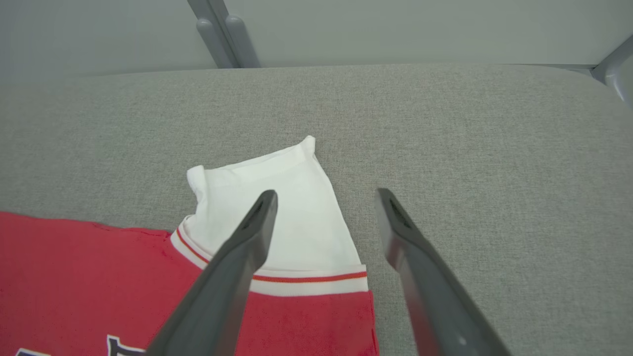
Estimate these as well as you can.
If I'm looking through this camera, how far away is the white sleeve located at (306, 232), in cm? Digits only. 19.7
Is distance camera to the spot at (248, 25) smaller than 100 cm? Yes.
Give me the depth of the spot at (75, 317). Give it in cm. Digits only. 18.6
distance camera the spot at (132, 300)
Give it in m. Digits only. 0.188
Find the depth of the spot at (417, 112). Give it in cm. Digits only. 24.9
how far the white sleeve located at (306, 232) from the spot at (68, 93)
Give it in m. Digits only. 0.359
